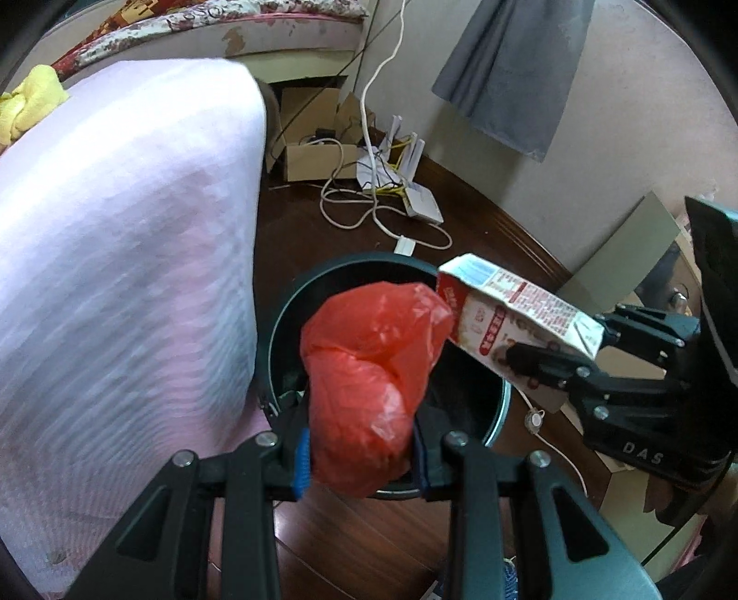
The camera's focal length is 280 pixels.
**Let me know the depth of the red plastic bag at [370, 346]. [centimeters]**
10.0 cm

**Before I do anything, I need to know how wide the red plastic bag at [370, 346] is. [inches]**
1.8 in

